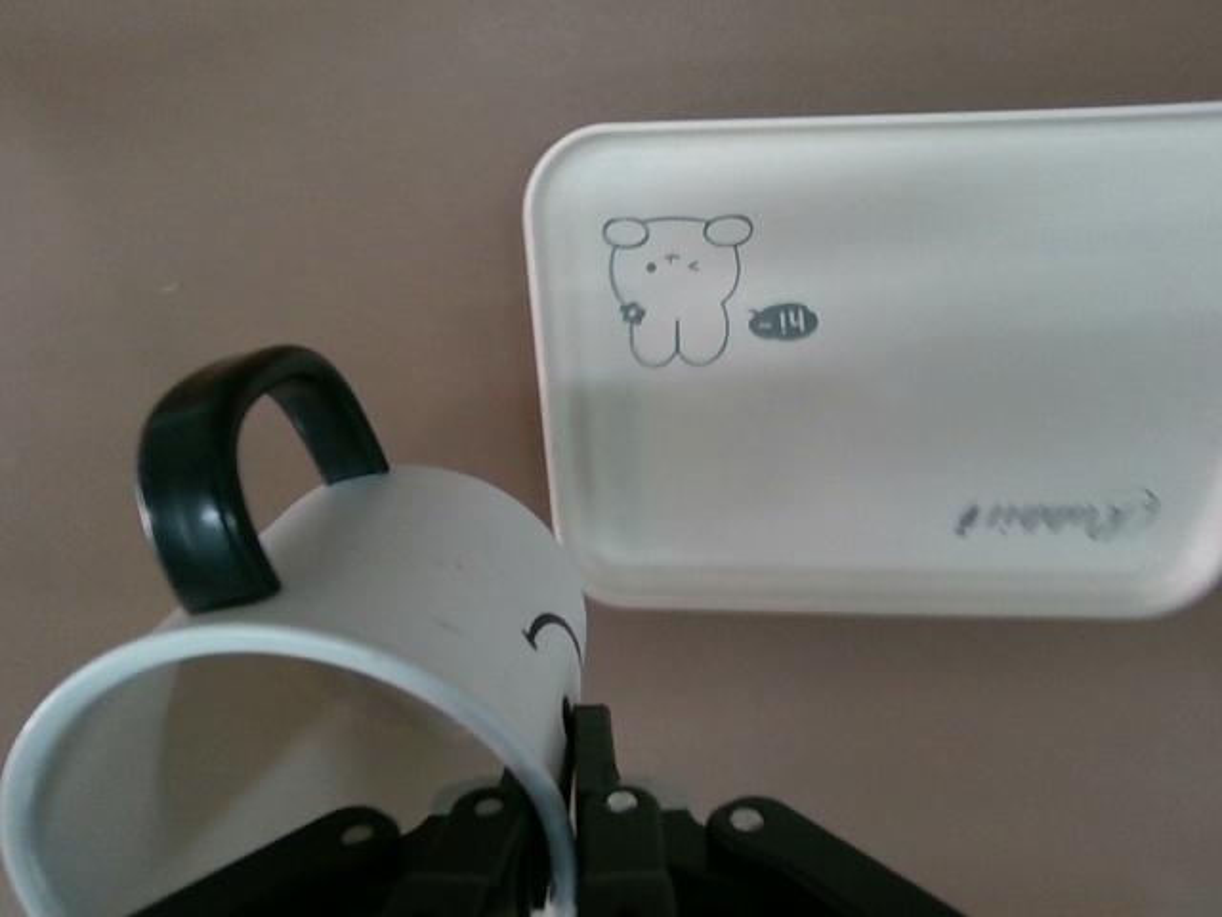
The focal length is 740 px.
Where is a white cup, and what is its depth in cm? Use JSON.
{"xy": [409, 667], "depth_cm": 10.9}
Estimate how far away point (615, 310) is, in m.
0.303
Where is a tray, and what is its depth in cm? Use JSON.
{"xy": [888, 363], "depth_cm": 30.3}
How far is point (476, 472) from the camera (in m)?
0.346
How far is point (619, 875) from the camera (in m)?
0.093
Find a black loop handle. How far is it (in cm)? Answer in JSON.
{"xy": [201, 533], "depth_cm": 10.8}
